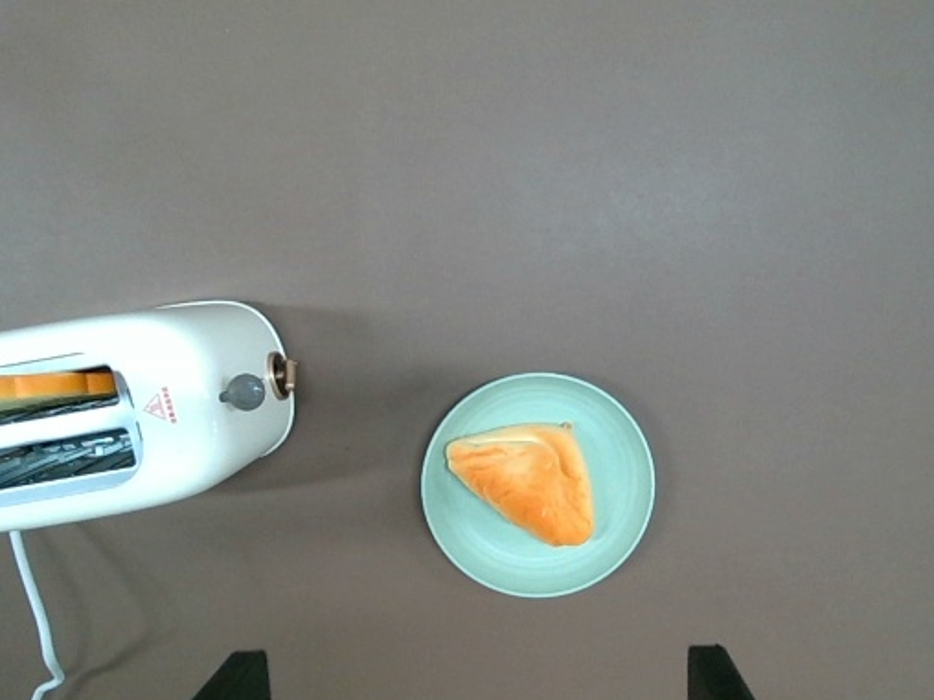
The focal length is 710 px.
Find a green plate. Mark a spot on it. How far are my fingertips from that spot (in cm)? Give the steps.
Where the fingertips would meet: pixel (485, 641), depth ≈ 15.5 cm
Green plate: pixel (618, 528), depth ≈ 62.6 cm
Forward = object depth − fingertip depth = 62.6 − 15.5 = 47.1 cm
Right of the fingertips ≈ 8.8 cm
Down from the fingertips ≈ 6.1 cm
Total distance = √(forward² + right² + down²) = √(47.1² + 8.8² + 6.1²) = 48.3 cm
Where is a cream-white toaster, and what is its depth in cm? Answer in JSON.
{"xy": [105, 417], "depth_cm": 45.4}
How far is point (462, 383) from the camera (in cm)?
61.4
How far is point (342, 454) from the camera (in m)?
0.622
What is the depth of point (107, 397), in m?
0.463
